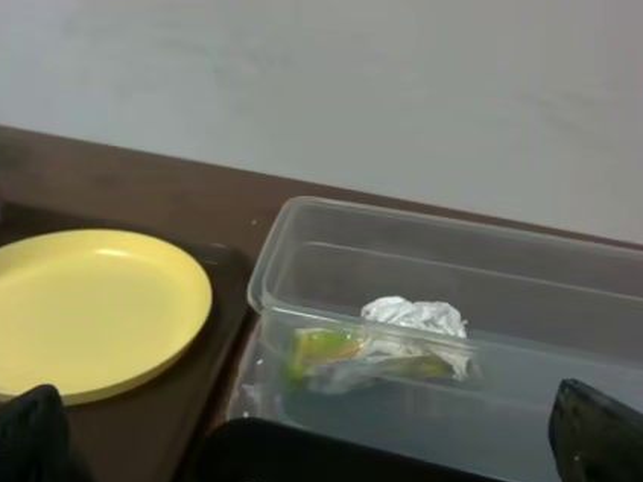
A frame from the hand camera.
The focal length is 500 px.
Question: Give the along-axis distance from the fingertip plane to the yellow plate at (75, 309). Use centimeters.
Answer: 23.8

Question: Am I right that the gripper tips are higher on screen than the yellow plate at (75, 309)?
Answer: no

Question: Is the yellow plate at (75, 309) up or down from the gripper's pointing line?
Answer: down

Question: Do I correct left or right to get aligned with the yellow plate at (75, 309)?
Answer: left

